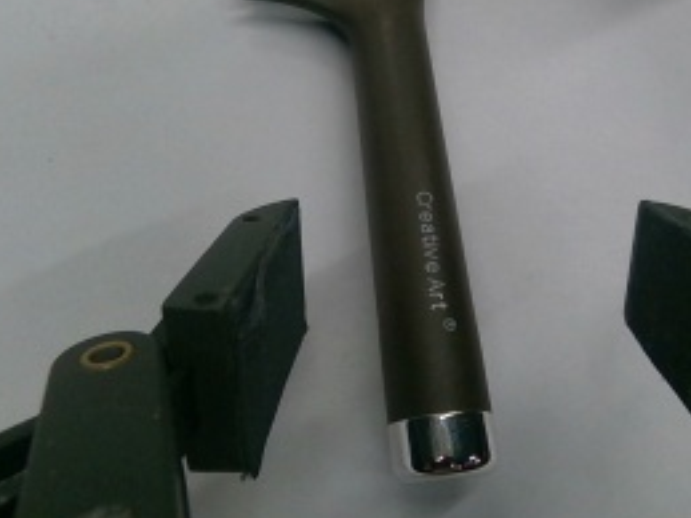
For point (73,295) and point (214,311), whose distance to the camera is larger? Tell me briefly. Point (73,295), I'd say.
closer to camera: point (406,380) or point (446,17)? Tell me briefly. It looks like point (406,380) is nearer.
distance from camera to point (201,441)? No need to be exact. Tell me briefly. 74 millimetres, roughly.
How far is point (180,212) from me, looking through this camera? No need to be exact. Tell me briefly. Estimated at 127 millimetres.
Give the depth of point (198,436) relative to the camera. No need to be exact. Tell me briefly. 73 millimetres from the camera.
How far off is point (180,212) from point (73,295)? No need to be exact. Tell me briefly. It's about 26 millimetres.
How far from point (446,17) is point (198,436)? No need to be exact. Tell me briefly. Looks like 129 millimetres.
